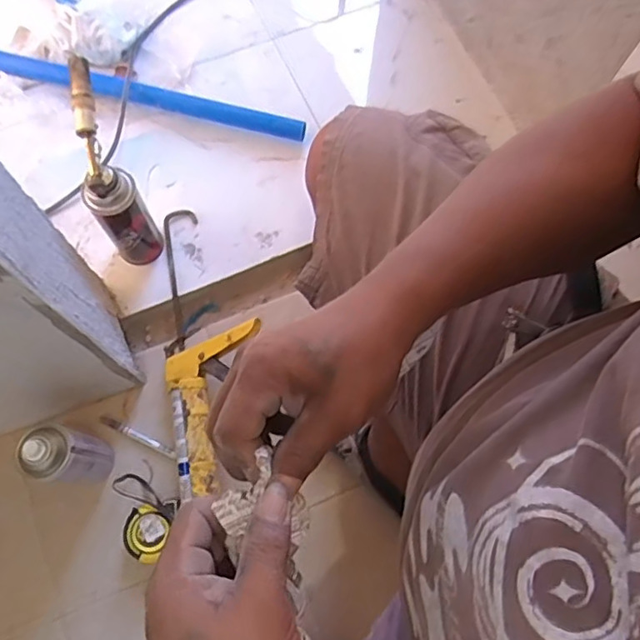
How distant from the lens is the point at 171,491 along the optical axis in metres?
0.78

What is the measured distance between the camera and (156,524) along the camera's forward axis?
28.67 inches

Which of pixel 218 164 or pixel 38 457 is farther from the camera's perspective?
pixel 218 164

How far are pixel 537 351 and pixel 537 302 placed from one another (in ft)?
0.36

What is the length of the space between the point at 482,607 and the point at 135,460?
610mm

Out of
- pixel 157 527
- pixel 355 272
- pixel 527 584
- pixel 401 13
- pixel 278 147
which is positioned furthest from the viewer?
pixel 401 13

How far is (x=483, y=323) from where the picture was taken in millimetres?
475

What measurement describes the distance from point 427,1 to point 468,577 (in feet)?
3.24

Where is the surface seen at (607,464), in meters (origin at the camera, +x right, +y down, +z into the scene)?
(0.134, 0.067, 0.266)

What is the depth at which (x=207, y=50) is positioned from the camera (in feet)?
3.18

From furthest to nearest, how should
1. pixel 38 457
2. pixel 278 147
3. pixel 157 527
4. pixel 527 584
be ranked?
pixel 278 147 → pixel 157 527 → pixel 38 457 → pixel 527 584

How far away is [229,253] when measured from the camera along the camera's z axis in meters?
0.86

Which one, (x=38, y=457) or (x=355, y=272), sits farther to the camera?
(x=38, y=457)

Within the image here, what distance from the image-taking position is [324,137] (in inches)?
20.74

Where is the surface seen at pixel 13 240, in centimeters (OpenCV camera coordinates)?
(-26.5, -6.9, 49.6)

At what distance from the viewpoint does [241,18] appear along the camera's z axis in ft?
3.29

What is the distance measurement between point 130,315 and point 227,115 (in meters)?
0.35

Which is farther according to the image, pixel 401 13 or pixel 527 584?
pixel 401 13

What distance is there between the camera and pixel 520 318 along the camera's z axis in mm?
459

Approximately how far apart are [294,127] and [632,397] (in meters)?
0.74

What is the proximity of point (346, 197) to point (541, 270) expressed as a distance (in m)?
0.20

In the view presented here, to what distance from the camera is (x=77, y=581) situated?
77.2 cm

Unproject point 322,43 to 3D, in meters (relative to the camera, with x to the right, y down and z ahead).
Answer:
(0.005, -0.468, 0.970)
